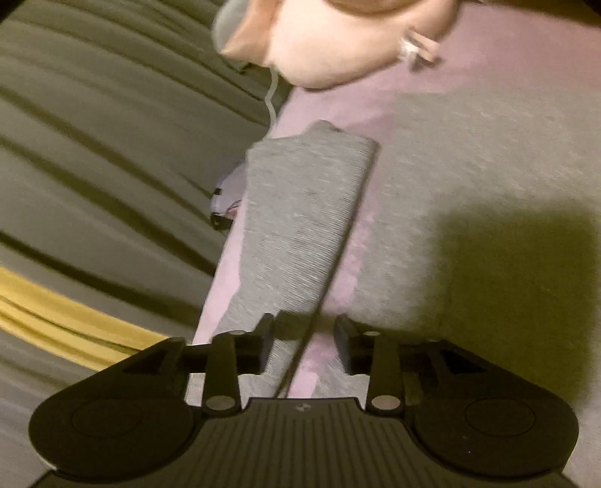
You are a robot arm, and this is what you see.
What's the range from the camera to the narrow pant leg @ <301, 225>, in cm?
16.7 centimeters
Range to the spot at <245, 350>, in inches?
3.5 inches
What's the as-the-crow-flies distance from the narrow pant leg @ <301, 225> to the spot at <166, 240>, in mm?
784 millimeters
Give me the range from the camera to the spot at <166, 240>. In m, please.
0.814 meters
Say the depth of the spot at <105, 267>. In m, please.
0.688 meters
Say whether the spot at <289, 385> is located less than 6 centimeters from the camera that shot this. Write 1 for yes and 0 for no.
0
